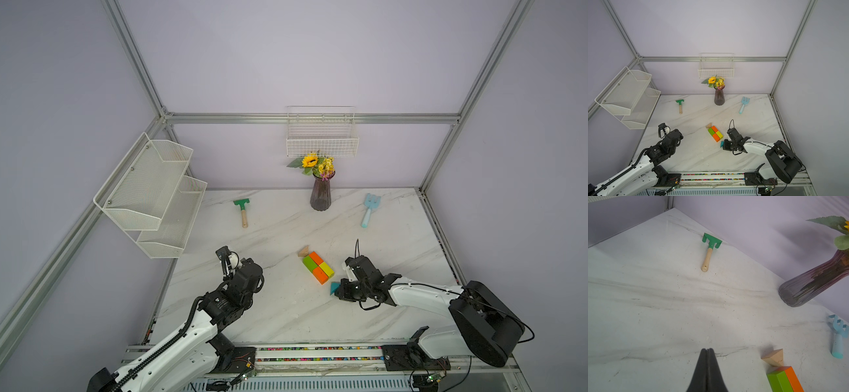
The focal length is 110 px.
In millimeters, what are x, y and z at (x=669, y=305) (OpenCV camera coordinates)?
(-119, 25, 253)

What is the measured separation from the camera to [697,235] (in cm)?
44.3

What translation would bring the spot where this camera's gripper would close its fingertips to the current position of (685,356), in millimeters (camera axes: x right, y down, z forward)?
(-58, 70, 123)

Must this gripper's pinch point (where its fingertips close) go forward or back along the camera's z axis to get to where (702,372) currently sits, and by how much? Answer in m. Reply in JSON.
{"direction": "back", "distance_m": 0.027}

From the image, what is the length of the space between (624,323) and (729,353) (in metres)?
0.230

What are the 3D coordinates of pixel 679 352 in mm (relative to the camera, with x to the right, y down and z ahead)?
(-80, 110, 217)

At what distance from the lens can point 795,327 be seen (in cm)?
42.1

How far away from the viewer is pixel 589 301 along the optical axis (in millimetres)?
188

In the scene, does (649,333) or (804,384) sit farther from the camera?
(804,384)

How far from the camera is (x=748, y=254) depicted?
555 mm

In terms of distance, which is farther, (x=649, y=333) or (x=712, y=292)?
(x=712, y=292)

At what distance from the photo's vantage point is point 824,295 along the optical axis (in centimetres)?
58.7

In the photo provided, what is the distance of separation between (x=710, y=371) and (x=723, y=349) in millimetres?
206

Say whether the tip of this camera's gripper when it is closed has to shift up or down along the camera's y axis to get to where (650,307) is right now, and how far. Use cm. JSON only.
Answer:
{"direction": "up", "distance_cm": 2.1}

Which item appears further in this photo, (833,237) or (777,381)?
(833,237)

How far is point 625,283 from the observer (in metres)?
0.231

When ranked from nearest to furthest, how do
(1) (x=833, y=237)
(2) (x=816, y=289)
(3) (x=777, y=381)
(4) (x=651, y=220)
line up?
(3) (x=777, y=381) → (4) (x=651, y=220) → (2) (x=816, y=289) → (1) (x=833, y=237)

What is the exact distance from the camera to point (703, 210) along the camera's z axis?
0.483m

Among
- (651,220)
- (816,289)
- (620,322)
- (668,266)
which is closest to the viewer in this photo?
(620,322)

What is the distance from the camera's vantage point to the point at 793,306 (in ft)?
1.526

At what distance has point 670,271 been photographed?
0.302 meters

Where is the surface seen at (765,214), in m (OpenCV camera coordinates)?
(0.177, -0.288, 0.442)

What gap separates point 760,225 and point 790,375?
1.575ft

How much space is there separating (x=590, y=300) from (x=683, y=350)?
20.3cm

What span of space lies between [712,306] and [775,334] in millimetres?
215

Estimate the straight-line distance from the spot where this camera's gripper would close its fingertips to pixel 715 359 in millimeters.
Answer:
16

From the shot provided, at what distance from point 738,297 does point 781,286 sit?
0.737ft
